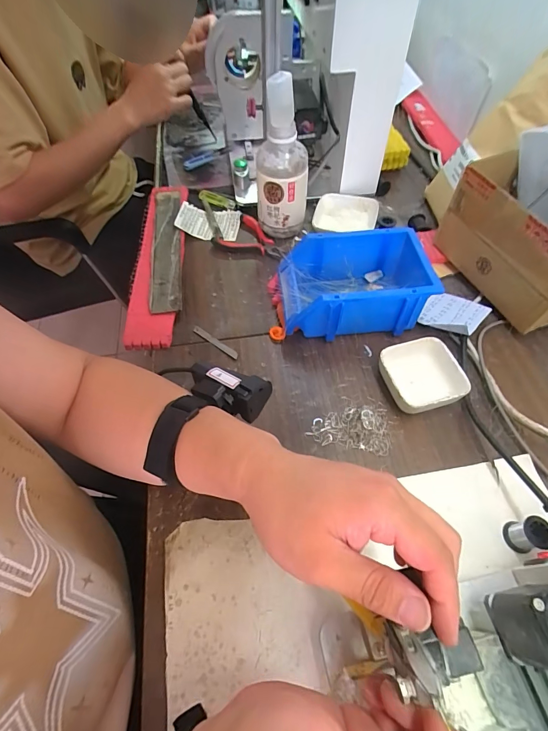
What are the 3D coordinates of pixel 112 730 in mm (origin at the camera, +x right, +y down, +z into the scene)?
(-139, 314, 311)

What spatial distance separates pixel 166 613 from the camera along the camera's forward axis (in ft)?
1.02

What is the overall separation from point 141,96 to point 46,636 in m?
0.77

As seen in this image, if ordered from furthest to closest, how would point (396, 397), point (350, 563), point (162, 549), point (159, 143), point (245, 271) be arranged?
point (159, 143) > point (245, 271) > point (396, 397) > point (162, 549) > point (350, 563)

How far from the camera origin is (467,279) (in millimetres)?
520

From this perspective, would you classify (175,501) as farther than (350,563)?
Yes

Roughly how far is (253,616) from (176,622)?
66 mm

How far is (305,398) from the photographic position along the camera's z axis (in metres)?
0.43

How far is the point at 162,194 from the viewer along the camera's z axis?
63.7cm

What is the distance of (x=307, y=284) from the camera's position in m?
0.52

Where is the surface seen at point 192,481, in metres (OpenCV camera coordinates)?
(-0.064, 0.092, 0.285)

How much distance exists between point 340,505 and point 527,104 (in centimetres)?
58.3

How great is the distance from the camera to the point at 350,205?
0.63 metres

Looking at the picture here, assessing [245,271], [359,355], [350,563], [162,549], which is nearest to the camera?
[350,563]

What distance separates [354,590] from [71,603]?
0.23m

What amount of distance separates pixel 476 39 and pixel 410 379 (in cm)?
69.3

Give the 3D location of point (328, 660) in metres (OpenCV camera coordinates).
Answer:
(0.043, 0.231, 0.282)

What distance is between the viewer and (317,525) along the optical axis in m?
0.21

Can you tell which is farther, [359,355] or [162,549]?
[359,355]

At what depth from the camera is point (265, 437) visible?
273 mm

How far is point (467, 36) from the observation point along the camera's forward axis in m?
0.66

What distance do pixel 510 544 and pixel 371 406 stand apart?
0.18 m
